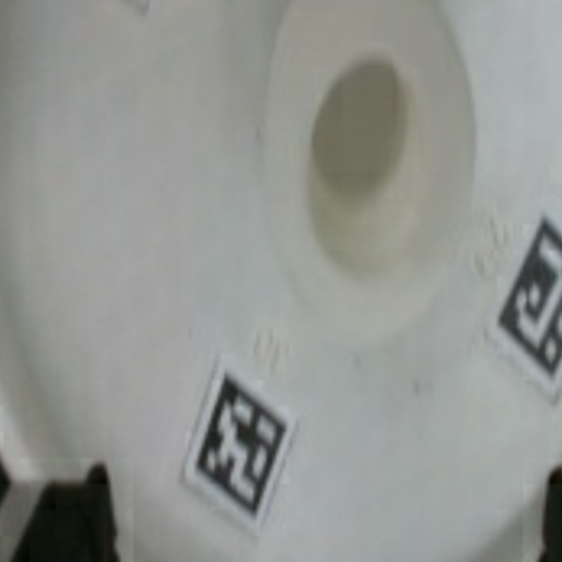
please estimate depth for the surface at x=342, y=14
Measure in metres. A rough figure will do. 0.10 m
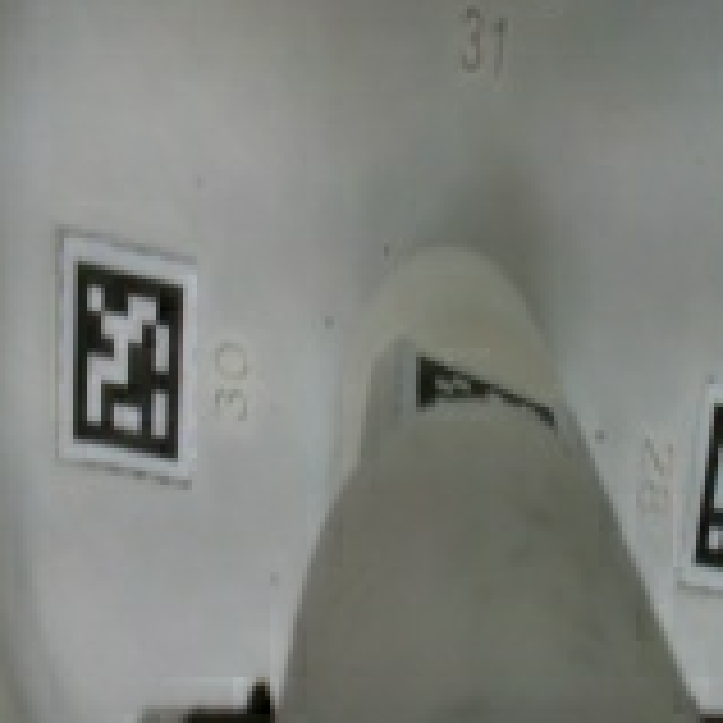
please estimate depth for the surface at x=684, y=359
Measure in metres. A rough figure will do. 0.14 m
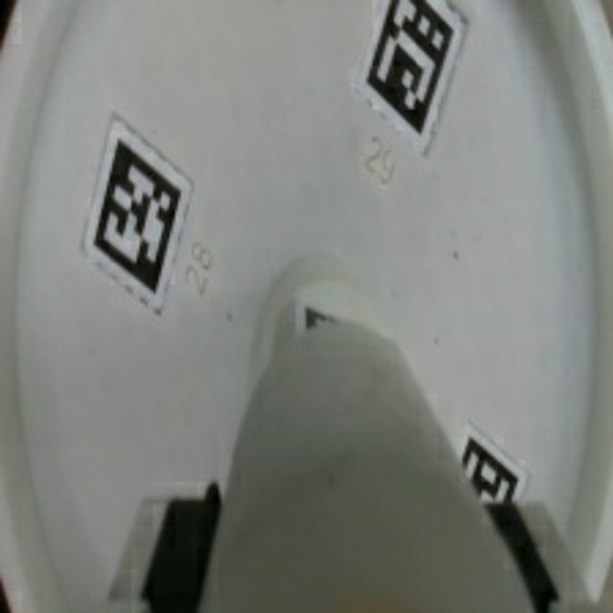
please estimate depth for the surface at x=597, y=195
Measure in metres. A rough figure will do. 0.14 m
